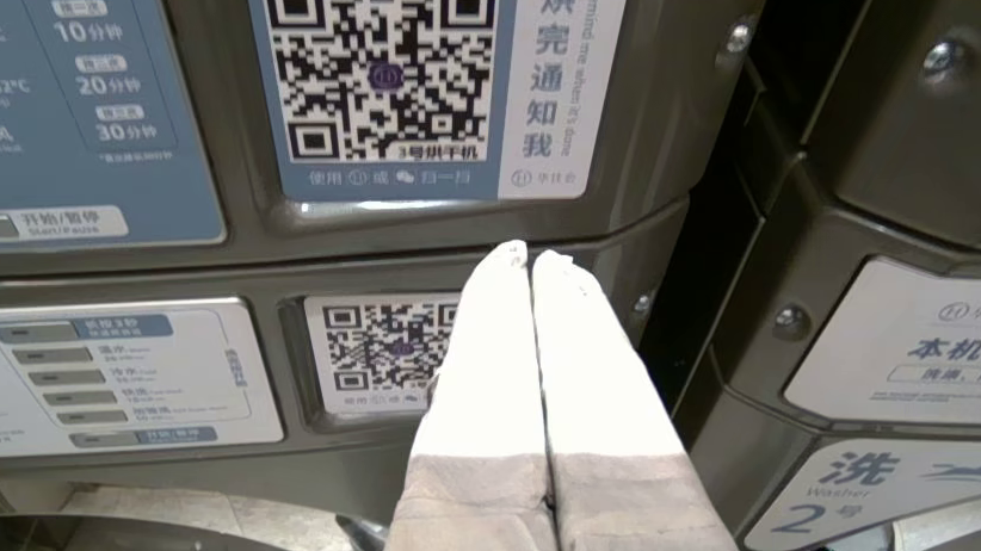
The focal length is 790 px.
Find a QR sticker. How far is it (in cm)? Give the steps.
Location: (380, 36)
Edges: (275, 68), (494, 68)
Apparent size = 494 − 275 = 219 px
Actual size ≈ 6.1 cm
Depth = focal length × actual size / apparent size = 790 × 6.1 / 219 = 22.0 cm
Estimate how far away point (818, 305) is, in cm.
33.4
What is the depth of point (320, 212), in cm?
25.8
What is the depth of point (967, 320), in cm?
31.8
